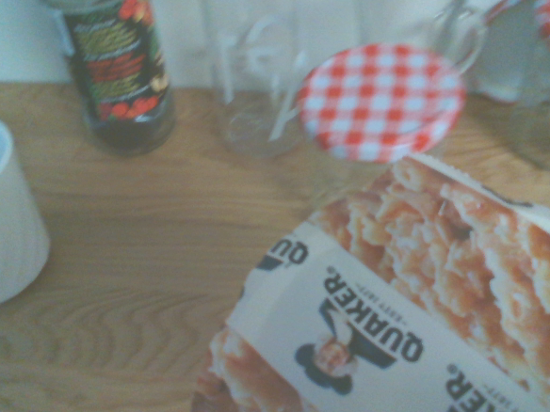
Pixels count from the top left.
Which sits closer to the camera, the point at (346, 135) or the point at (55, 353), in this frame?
the point at (346, 135)
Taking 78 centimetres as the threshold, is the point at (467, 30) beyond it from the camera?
no
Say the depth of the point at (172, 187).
43.0 centimetres
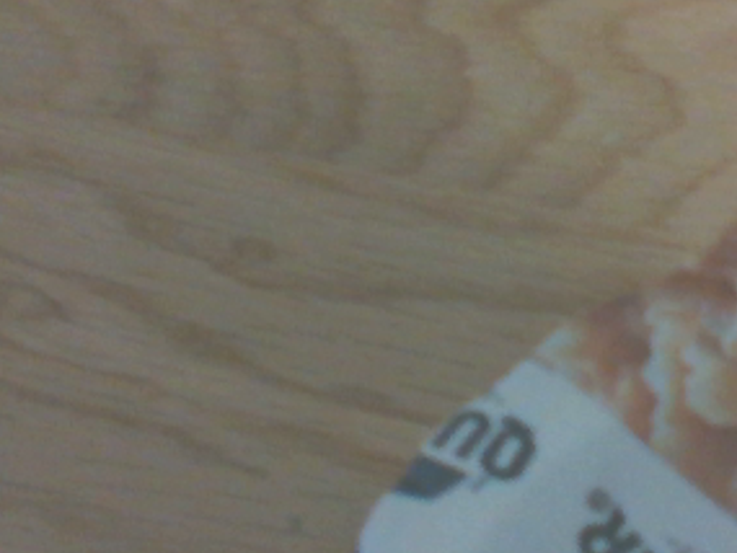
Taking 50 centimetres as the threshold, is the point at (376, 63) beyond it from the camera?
no
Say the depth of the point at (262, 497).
22.2 centimetres
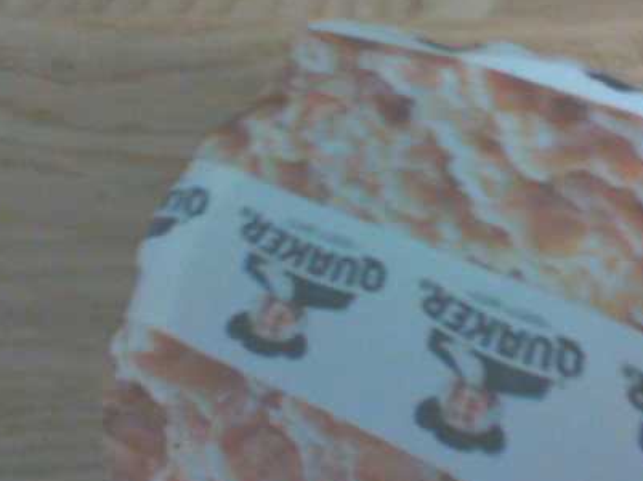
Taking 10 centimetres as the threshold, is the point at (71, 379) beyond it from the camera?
yes
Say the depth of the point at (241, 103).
27.3 centimetres
